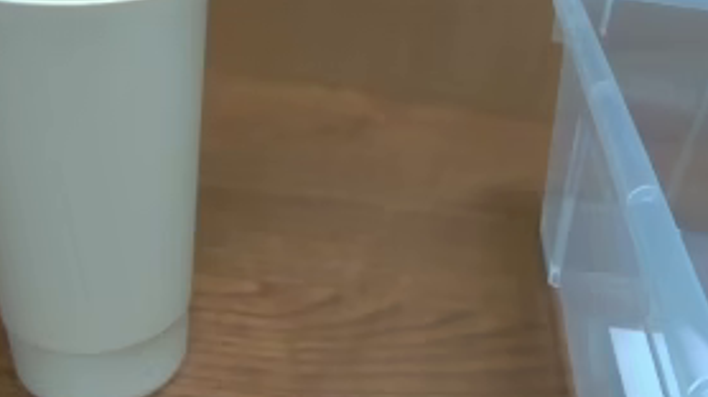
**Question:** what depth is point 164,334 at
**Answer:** 0.325 m.

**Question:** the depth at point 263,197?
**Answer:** 0.478 m.

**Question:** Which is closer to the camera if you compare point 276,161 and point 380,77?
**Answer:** Point 276,161.

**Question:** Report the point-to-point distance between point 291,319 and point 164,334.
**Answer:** 0.074 m.

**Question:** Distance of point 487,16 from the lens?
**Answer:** 0.580 m.

